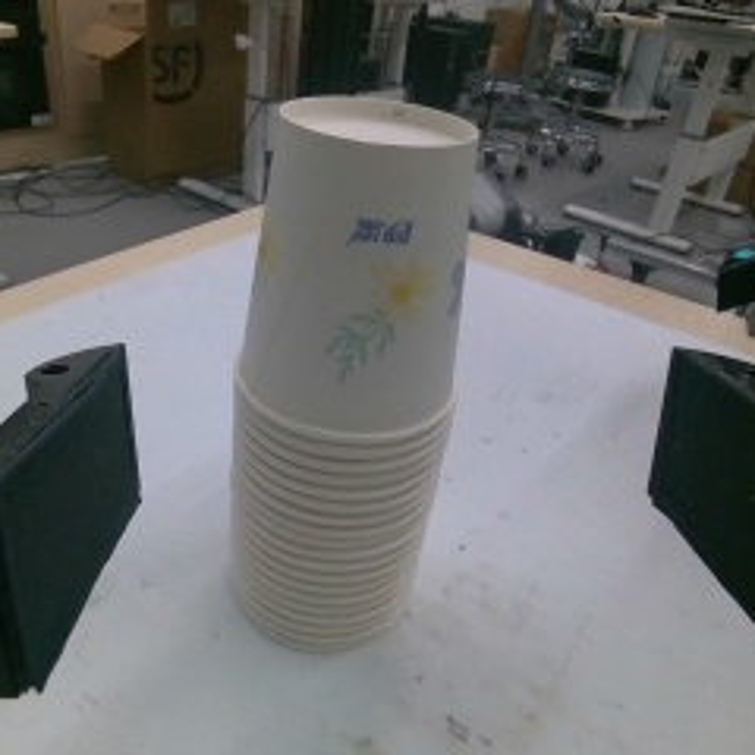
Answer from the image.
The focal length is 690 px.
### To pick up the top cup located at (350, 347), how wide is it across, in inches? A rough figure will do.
2

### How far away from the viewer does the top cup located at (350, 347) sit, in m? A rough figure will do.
0.18

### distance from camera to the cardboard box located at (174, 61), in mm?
2368

